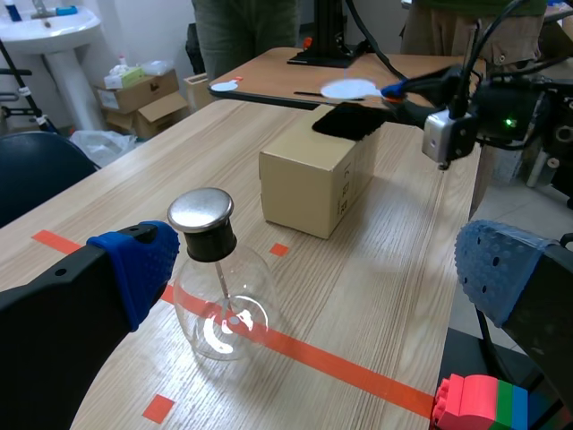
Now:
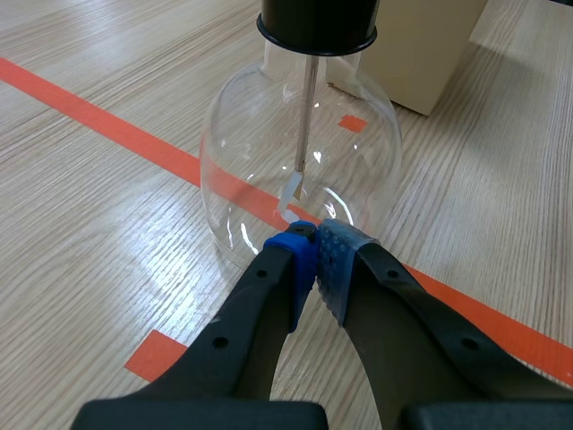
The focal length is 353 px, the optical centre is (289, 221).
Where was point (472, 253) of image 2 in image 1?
[341, 329]
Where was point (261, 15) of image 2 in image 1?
[188, 247]
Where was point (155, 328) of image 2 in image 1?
[157, 393]
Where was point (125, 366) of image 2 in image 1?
[142, 415]
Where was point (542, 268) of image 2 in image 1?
[383, 332]
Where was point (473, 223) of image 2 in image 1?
[345, 309]
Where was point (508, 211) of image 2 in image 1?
[369, 298]
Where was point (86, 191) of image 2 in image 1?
hidden
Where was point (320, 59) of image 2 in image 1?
[211, 263]
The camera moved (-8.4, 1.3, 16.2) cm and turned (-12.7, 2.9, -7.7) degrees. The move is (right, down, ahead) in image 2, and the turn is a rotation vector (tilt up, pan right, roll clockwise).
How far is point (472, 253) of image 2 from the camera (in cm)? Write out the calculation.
Match in image 1: (341, 329)
Lens distortion: small
Without the rotation = (341, 329) rotated by (12.7, -2.9, 7.7) degrees = (312, 252)
Parallax in x = 312 - 472 = -160 px
Pixels from centre = 312 - 289 = 23 px
Depth = (focal length * move right - pixels from centre * move ahead) / parallax = (353 * (-8.4) - 23 * 16.2) / (-160) = (-2965.2 - 372.6) / (-160) = -3337.8 / (-160) = 20.9 cm
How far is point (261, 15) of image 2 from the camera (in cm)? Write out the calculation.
Match in image 1: (188, 247)
Lens distortion: small
Without the rotation = (188, 247) rotated by (12.7, -2.9, 7.7) degrees = (170, 153)
Parallax in y = 153 - 15 = 138 px
Pixels from centre = 153 - 221 = -68 px
Depth = (focal length * move down - pixels from centre * move ahead) / parallax = (353 * 1.3 - (-68) * 16.2) / 138 = (458.9 - (-1101.6)) / 138 = 1560.5 / 138 = 11.3 cm
